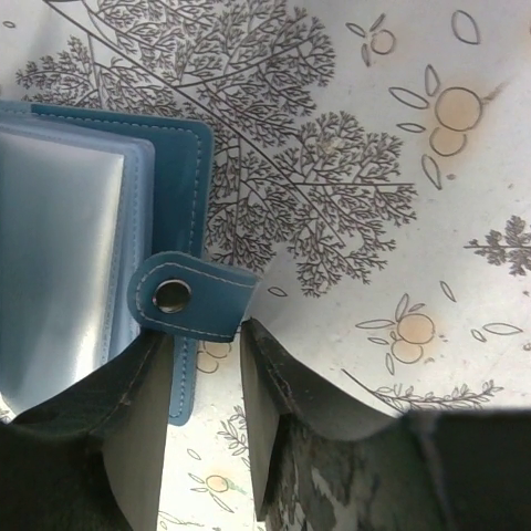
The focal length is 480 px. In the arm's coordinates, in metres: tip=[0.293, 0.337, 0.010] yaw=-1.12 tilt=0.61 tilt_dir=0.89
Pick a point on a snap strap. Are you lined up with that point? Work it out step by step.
Snap strap: at (189, 297)
Spot straight below the gripper: (211, 322)
Offset right in the picture: about 0.003 m
Offset up in the picture: about 0.020 m
Picture right, in the arm's axes = (cos(yaw), sin(yaw)) = (cos(-1.12), sin(-1.12)) = (0.436, -0.900)
Picture up, in the arm's axes = (-sin(yaw), cos(yaw)) = (0.900, 0.436)
Move = offset right * picture right + offset up * picture up = 0.003 * (0.436, -0.900) + 0.020 * (0.900, 0.436) = (0.019, 0.006) m
New position = tip + move = (0.293, 0.337) + (0.019, 0.006) = (0.312, 0.343) m
Length of the move = sqrt(0.019^2 + 0.006^2) = 0.01992 m
Lined up (within 0.02 m)? 0.01992 < 0.02, so yes
